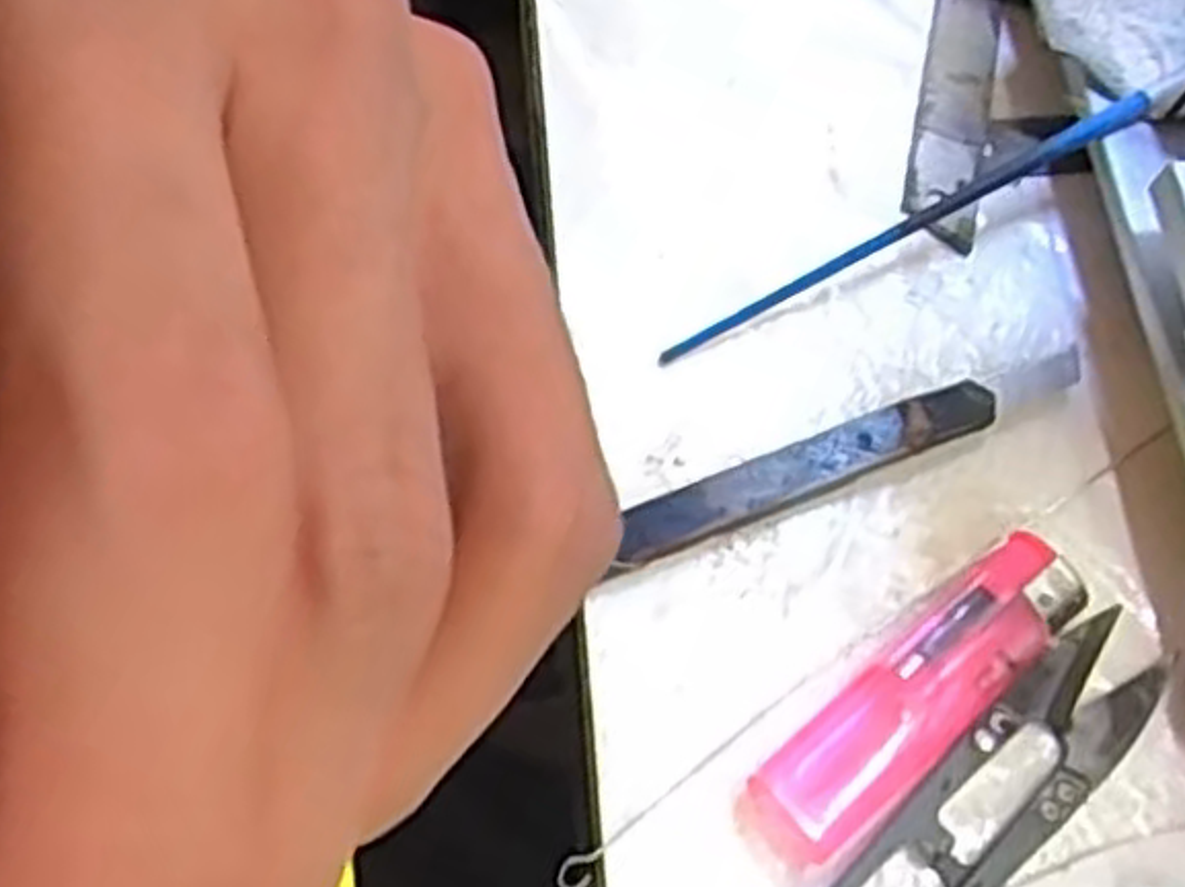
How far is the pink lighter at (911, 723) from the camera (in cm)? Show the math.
Opposite edges: (764, 851), (1059, 556)
Physical span: about 8.0 cm
Apparent span = sqrt((1059 - 764)^2 + (851 - 556)^2) = 417 px
Focal length: about 1300 px
Distance from the camera = focal length * physical span / apparent span = 1300 * 8.0 / 417 = 24.9 cm
